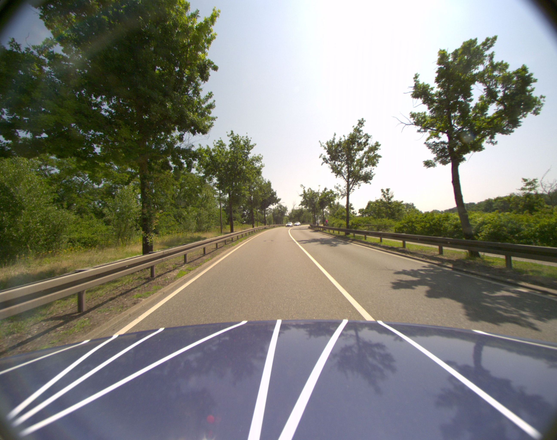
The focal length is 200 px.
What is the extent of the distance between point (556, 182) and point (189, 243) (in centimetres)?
2443

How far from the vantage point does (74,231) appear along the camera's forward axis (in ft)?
44.6

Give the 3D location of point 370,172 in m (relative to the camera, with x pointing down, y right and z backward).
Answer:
(-4.14, 7.54, -16.24)

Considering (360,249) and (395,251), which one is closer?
(395,251)

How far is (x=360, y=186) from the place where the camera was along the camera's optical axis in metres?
17.0

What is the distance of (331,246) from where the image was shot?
12137mm

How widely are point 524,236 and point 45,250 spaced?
76.3ft

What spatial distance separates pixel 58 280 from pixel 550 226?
1686cm

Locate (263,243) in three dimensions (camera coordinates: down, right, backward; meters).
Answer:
(1.60, -1.21, -14.59)

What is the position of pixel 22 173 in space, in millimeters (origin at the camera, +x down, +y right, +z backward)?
(-2270, -11881, -9036)

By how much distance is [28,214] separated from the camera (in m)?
9.33

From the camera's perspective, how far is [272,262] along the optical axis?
812 centimetres

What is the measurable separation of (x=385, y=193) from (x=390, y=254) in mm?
16924

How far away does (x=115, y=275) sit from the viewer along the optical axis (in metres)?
3.72

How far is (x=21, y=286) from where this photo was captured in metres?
5.49

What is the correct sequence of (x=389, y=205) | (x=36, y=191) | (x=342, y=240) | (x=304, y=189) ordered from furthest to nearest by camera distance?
1. (x=304, y=189)
2. (x=389, y=205)
3. (x=342, y=240)
4. (x=36, y=191)

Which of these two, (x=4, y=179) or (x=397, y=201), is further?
(x=397, y=201)

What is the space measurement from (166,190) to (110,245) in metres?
11.9

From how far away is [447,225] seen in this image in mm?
11215

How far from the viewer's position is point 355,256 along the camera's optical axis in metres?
8.95

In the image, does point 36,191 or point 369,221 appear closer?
point 36,191

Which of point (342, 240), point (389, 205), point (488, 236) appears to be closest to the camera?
point (488, 236)

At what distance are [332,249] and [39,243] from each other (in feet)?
56.1
